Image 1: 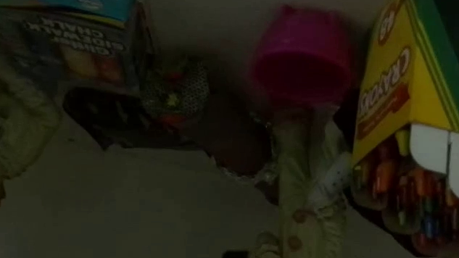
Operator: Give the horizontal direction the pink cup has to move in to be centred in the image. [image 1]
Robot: Left.
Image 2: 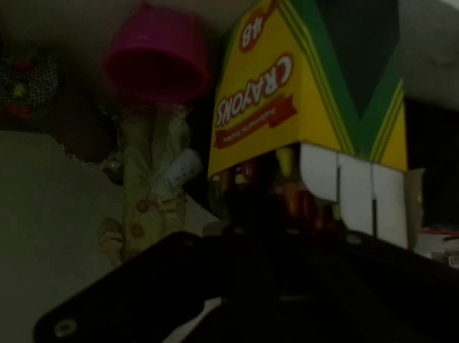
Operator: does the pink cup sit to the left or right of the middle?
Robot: Left.
